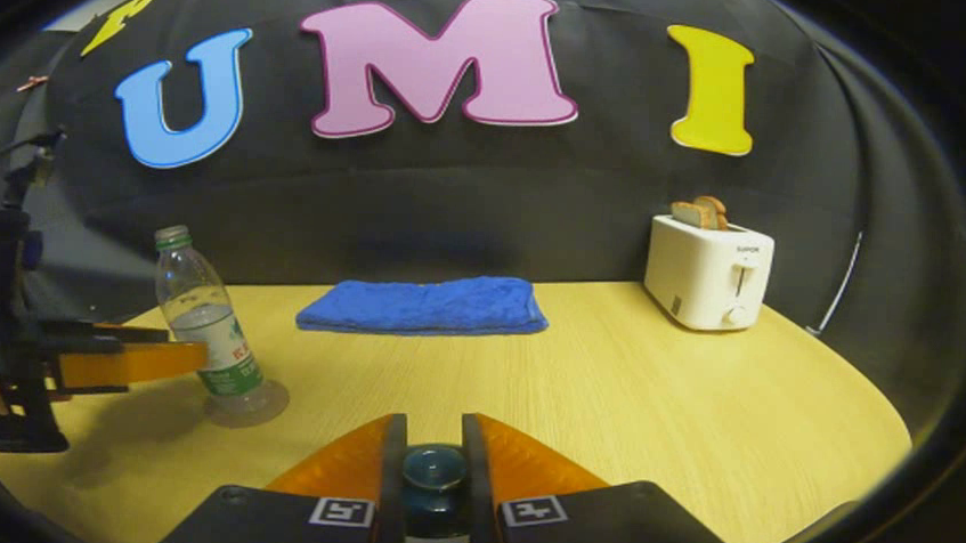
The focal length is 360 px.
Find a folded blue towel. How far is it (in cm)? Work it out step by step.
Position in the image: (422, 308)
Endpoints: (300, 312), (537, 304)
Size in pixels = sqrt((537 - 300)**2 + (312 - 304)**2) = 237 px
Real size ~ 35.7 cm
Depth = focal length * real size / size in pixels = 360 * 35.7 / 237 = 54.2 cm
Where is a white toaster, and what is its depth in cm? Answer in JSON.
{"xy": [708, 273], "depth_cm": 37.2}
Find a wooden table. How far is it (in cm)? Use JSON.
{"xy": [614, 403], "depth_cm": 31.6}
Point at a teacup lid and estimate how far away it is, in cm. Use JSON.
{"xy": [435, 472], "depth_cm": 10.3}
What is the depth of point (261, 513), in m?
0.061
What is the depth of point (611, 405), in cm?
31.3
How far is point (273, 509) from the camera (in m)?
0.063
